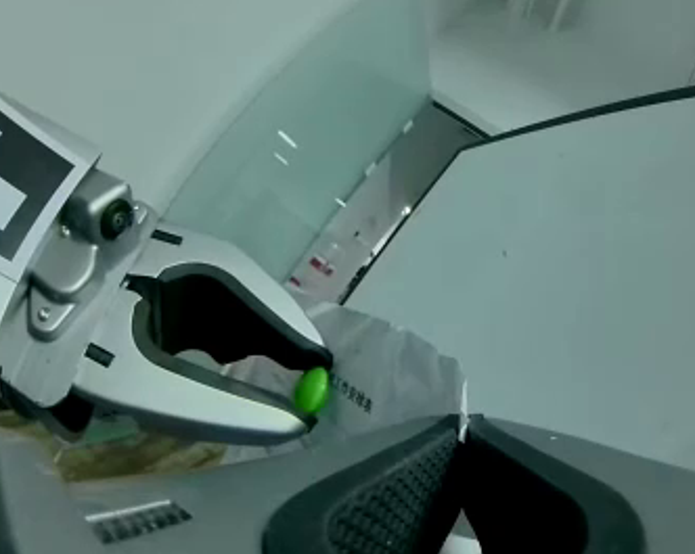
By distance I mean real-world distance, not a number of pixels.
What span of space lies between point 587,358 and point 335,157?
1457 mm

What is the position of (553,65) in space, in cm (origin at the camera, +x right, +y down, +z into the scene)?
(128.9, -148.1, 155.9)

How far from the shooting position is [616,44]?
1379mm

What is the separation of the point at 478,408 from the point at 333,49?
49.34 inches

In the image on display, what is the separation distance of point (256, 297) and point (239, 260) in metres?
0.025

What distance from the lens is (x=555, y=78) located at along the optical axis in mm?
1543

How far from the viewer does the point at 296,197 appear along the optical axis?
1.446 m

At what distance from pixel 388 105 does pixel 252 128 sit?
77.2cm

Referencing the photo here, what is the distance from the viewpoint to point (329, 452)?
83 mm

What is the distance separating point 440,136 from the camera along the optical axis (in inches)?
83.82

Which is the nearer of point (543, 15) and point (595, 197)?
point (595, 197)

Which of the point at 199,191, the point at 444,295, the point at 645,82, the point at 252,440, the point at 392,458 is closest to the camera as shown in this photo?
the point at 392,458

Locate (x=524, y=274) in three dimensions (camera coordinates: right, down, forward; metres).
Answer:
(0.173, 0.000, 0.279)

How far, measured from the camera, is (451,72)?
172.2 centimetres

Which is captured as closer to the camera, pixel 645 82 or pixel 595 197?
pixel 595 197

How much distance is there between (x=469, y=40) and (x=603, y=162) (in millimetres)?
2165

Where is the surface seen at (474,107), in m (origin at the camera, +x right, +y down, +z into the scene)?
(0.702, -1.040, 1.647)

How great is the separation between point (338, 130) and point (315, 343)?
137.3 centimetres

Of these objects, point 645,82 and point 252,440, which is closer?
point 252,440

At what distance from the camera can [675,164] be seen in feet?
0.549

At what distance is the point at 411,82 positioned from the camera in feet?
4.876

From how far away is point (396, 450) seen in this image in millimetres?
84

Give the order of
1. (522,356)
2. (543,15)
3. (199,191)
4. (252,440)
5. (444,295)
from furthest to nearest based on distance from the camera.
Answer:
(543,15), (199,191), (444,295), (522,356), (252,440)
